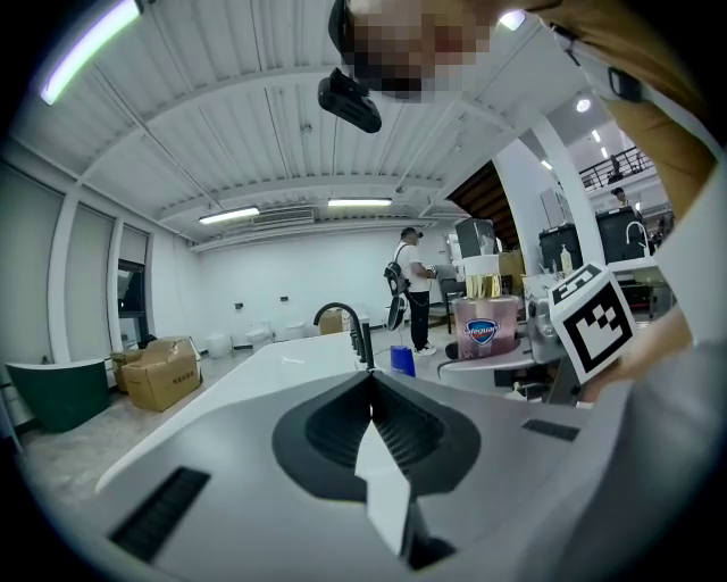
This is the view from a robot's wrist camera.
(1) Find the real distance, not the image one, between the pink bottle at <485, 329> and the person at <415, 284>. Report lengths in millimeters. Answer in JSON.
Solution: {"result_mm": 2000}
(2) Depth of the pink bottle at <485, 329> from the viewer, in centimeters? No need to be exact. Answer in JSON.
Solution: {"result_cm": 15}
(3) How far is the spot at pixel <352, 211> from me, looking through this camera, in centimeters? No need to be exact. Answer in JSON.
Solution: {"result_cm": 381}
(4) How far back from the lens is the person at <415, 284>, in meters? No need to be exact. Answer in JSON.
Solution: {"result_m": 2.08}
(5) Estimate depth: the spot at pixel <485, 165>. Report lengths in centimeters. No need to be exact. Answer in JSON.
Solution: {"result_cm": 216}
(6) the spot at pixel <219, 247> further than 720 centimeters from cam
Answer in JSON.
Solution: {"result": false}
